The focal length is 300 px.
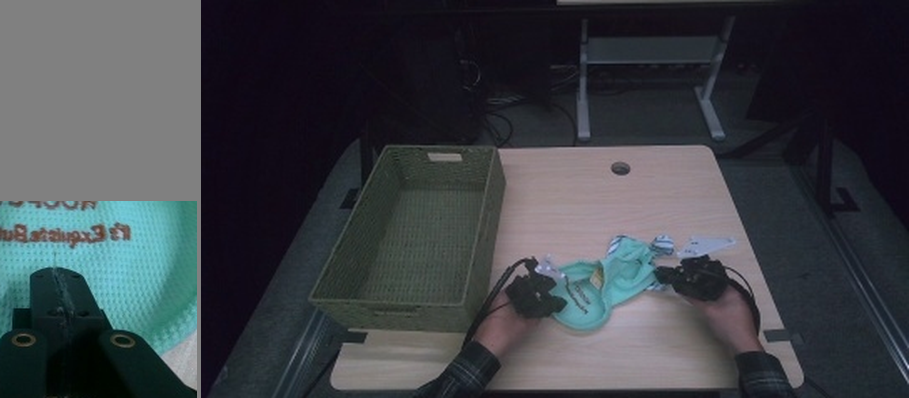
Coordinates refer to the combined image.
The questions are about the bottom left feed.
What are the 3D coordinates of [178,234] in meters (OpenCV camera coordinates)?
(0.029, -0.025, 0.119)

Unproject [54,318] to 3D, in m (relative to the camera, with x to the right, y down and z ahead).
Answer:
(-0.011, 0.005, 0.076)

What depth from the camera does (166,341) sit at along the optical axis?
0.106m

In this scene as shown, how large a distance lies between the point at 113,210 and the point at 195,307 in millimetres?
47

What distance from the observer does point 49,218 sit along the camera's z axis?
3.91 inches

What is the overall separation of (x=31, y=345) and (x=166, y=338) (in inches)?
2.04

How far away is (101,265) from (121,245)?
1.1 centimetres

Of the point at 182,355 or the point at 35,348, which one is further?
the point at 182,355

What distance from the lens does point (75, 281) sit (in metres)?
0.093

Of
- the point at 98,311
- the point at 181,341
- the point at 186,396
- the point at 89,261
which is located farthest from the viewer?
the point at 181,341

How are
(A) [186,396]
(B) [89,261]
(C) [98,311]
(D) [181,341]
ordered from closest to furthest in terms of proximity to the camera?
(A) [186,396]
(C) [98,311]
(B) [89,261]
(D) [181,341]

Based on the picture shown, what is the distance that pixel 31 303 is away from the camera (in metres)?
0.081

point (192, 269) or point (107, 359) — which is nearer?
point (107, 359)

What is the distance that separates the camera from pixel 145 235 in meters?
0.113

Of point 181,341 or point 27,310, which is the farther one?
point 181,341

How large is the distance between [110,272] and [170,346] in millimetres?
33

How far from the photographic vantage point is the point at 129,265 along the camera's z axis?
0.107 m

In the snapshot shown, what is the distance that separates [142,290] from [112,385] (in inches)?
1.85

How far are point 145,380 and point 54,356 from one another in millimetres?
24

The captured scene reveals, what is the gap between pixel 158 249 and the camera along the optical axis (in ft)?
0.374

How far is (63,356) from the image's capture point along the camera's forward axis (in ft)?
0.255

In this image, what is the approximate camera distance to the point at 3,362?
0.062m

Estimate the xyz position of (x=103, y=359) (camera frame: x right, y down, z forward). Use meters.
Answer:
(0.001, 0.013, 0.070)
